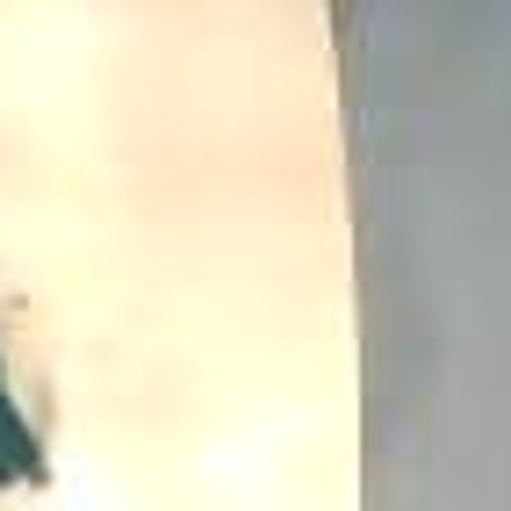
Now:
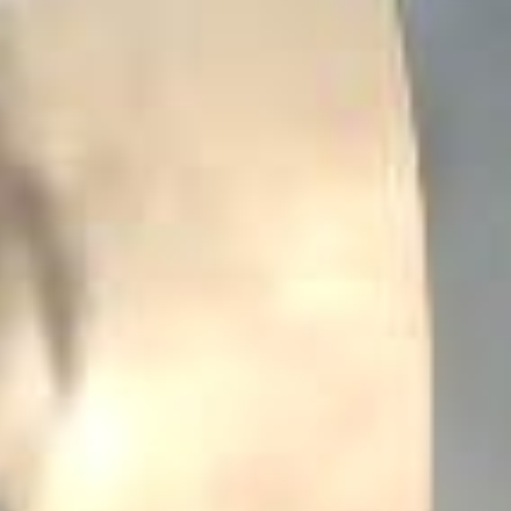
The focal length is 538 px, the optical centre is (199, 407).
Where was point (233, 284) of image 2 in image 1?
[213, 273]
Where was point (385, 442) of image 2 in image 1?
[325, 408]
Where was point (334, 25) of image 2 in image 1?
[297, 110]
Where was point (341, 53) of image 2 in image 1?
[301, 130]
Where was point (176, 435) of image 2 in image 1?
[164, 372]
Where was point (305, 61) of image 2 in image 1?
[274, 133]
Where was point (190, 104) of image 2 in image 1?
[193, 153]
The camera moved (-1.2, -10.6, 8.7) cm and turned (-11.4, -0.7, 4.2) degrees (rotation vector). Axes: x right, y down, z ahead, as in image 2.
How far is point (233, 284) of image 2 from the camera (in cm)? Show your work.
Match in image 1: (213, 273)
Lens distortion: small
Corrected for the turn = (213, 273) rotated by (11.4, 0.7, -4.2) degrees = (206, 151)
Parallax in y = 151 - 284 = -133 px
Pixels from centre = 151 - 407 = -256 px
Depth = (focal length * move down - pixels from centre * move ahead) / parallax = (538 * (-10.6) - (-256) * 8.7) / (-133) = (-5702.8 - (-2227.2)) / (-133) = -3475.6 / (-133) = 26.1 cm
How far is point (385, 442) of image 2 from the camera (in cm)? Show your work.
Match in image 1: (325, 408)
Lens distortion: small
Corrected for the turn = (325, 408) rotated by (11.4, 0.7, -4.2) degrees = (330, 290)
Parallax in y = 290 - 442 = -152 px
Pixels from centre = 290 - 407 = -117 px
Depth = (focal length * move down - pixels from centre * move ahead) / parallax = (538 * (-10.6) - (-117) * 8.7) / (-152) = (-5702.8 - (-1017.9)) / (-152) = -4684.9 / (-152) = 30.8 cm
